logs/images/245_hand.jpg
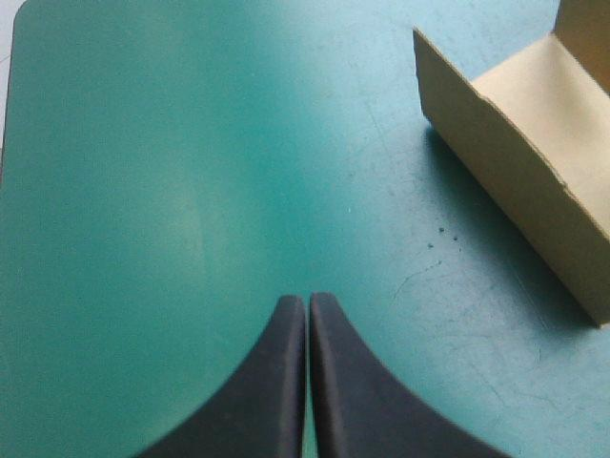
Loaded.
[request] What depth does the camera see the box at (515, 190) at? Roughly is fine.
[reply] 10 inches
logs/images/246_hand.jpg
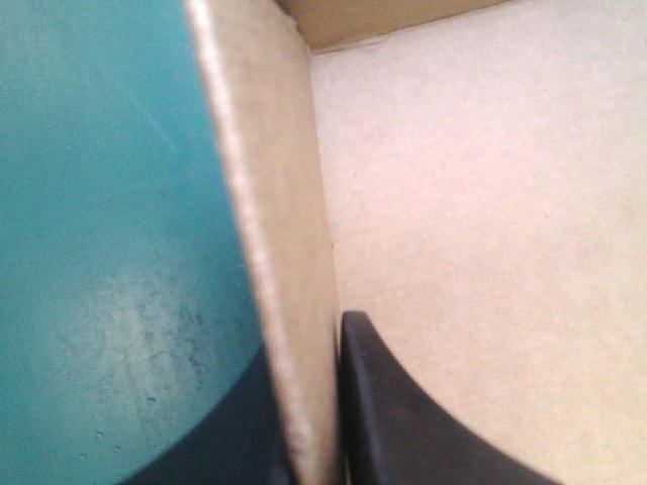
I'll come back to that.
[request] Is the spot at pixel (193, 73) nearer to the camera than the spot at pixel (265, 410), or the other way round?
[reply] the spot at pixel (265, 410)
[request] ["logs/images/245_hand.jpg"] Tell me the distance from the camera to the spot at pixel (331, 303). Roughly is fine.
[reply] 4 inches
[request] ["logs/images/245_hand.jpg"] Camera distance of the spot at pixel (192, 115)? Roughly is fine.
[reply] 16 inches
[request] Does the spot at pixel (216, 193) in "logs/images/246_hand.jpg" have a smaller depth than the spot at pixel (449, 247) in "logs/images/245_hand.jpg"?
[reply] yes
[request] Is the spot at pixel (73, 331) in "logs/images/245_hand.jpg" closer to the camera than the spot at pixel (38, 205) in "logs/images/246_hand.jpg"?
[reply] no
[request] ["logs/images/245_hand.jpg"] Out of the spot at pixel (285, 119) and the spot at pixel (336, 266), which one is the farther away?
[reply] the spot at pixel (285, 119)
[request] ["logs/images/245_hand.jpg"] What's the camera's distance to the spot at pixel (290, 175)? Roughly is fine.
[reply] 14 inches
